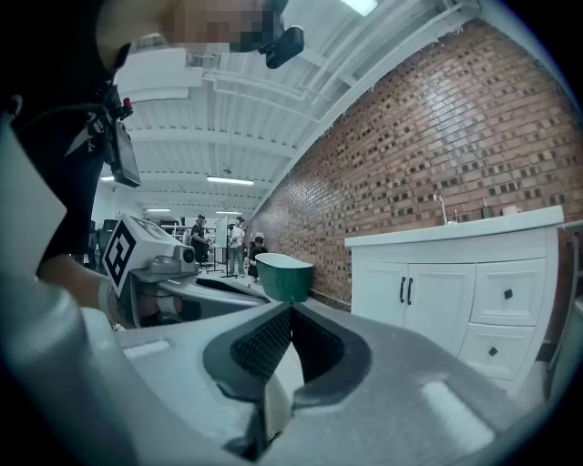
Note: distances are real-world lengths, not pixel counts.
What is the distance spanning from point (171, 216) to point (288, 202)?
529.7 centimetres

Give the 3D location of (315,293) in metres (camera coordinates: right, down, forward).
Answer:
(0.327, 0.903, 1.899)

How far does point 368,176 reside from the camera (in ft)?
4.035

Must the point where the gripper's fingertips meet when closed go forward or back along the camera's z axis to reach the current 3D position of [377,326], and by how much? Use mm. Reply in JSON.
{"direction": "back", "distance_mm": 44}

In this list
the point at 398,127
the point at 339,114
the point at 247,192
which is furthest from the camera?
the point at 247,192

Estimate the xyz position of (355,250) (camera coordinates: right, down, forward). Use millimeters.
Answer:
(391, 119, 815)

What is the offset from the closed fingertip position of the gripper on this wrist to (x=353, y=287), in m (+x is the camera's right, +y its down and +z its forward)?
(0.392, 0.299, 0.694)

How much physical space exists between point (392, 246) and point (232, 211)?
5718 millimetres

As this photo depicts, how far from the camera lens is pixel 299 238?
96.44 inches

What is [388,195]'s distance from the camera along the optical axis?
3.439ft

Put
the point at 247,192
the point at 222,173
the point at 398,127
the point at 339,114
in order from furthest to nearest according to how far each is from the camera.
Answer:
1. the point at 247,192
2. the point at 222,173
3. the point at 339,114
4. the point at 398,127

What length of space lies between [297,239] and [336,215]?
1043 mm

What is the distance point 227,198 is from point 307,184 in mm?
3937

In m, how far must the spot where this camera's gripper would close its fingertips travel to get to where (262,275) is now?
2.146

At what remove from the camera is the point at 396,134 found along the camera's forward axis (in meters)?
0.915

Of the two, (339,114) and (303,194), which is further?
(303,194)

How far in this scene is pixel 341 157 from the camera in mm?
1570

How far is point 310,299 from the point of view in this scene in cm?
189.6

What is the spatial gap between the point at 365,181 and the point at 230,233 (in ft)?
11.164

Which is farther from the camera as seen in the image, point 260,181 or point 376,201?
point 260,181

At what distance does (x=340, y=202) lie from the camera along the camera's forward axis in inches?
62.53

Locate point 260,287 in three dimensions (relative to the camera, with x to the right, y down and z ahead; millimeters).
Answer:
(-634, 1060, 2493)

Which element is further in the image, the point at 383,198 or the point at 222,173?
the point at 222,173

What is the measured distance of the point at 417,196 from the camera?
2.696 ft

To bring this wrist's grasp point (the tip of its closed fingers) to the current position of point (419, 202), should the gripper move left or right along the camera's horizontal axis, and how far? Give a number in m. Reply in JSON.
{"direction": "right", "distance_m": 0.958}

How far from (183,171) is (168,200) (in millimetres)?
2014

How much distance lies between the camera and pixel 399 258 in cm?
56.5
